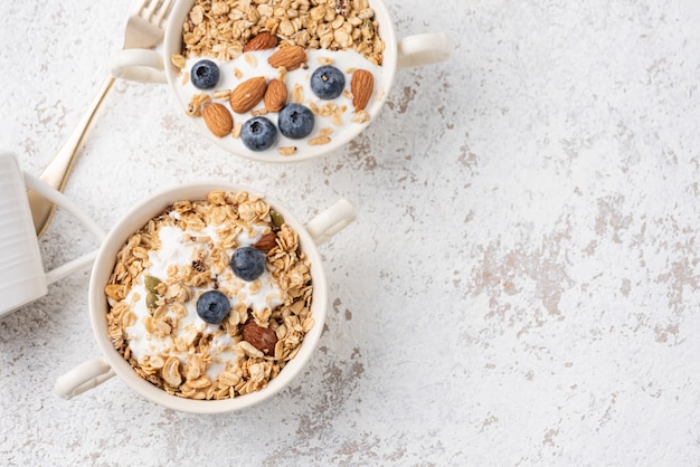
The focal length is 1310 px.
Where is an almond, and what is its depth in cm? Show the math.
Pixel: (361, 88)
Opposite edges: (359, 110), (363, 69)
Span in pixels = sqrt((363 - 359)^2 + (110 - 69)^2) = 41 px
Physical span ≈ 2.0 cm
Depth = focal length * physical span / span in pixels = 1310 * 2.0 / 41 = 63.9 cm
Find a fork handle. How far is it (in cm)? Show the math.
Pixel: (64, 162)
Opposite edges: (34, 226), (109, 75)
Span in pixels = sqrt((109 - 34)^2 + (226 - 75)^2) = 169 px
Physical span ≈ 8.8 cm
Depth = focal length * physical span / span in pixels = 1310 * 8.8 / 169 = 68.2 cm
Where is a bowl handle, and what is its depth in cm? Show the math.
Pixel: (139, 66)
Opposite edges: (110, 62), (164, 72)
Span in pixels = sqrt((164 - 110)^2 + (72 - 62)^2) = 55 px
Physical span ≈ 2.7 cm
Depth = focal length * physical span / span in pixels = 1310 * 2.7 / 55 = 64.3 cm
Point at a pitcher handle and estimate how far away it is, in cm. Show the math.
Pixel: (77, 215)
Opposite edges: (29, 173), (82, 268)
Span in pixels = sqrt((82 - 29)^2 + (268 - 173)^2) = 109 px
Physical span ≈ 5.4 cm
Depth = focal length * physical span / span in pixels = 1310 * 5.4 / 109 = 64.9 cm
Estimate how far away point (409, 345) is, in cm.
69.3
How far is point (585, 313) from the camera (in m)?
0.70
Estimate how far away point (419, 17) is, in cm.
70.0
